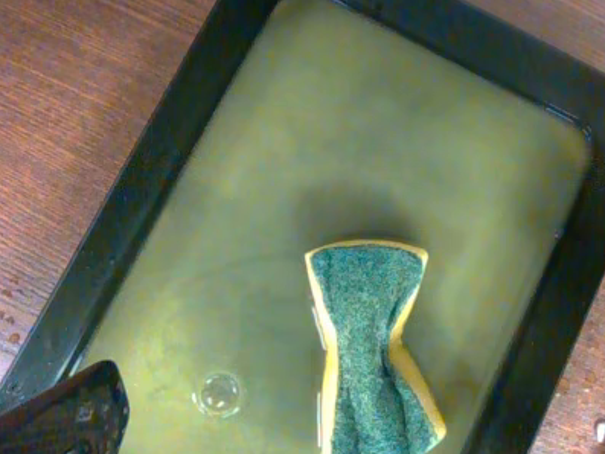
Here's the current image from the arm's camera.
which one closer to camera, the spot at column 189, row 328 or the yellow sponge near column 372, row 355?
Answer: I'd say the yellow sponge near column 372, row 355.
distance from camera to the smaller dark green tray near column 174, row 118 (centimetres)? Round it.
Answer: Around 21 centimetres.
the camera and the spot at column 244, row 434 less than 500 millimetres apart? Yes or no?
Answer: Yes.
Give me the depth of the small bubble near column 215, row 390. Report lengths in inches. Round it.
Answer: Roughly 9 inches from the viewpoint.
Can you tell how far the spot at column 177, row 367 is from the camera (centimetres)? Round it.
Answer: About 23 centimetres from the camera.
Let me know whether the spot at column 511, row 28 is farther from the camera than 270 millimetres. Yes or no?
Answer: No.
